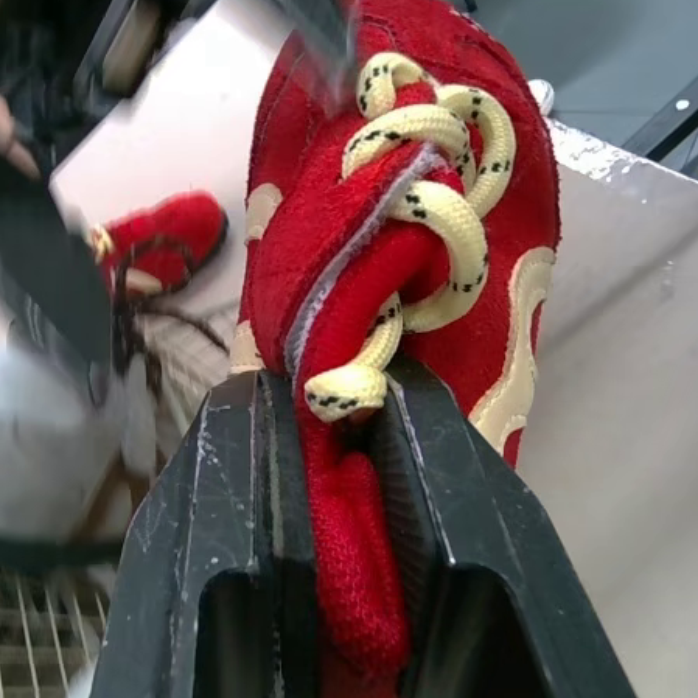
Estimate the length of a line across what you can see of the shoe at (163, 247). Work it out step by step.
Actual span ≈ 5.7 cm
Edges: (150, 210), (178, 287)
Span in the image = √((178 - 150)² + (287 - 210)²) = 82 px
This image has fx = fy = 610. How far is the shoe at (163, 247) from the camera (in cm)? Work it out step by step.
Distance = focal length · actual span / span in the image = 610 · 5.7 / 82 = 42.4 cm
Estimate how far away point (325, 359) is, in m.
0.071
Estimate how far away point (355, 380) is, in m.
0.070
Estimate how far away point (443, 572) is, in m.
0.055
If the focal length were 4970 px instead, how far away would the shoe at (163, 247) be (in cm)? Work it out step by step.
Distance = focal length · actual span / span in the image = 4970 · 5.7 / 82 = 345.5 cm
